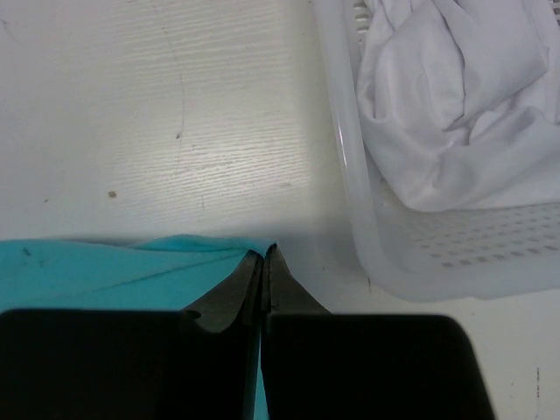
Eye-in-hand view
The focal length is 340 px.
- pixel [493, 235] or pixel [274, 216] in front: pixel [493, 235]
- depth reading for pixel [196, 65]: 0.278 m
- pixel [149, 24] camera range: 0.275 m
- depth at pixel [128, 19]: 0.275 m
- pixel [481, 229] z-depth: 0.234 m
